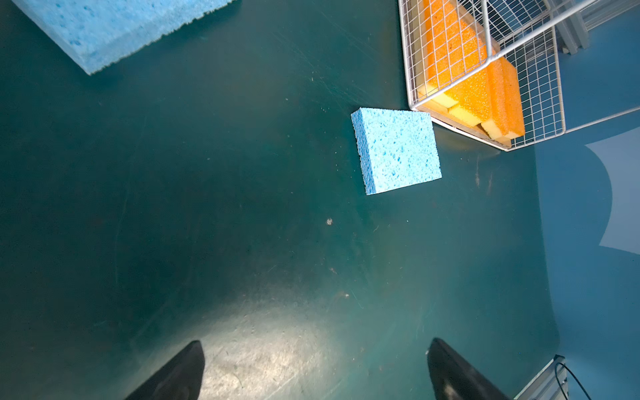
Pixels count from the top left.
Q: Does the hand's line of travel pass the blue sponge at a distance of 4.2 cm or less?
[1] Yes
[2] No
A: [2] No
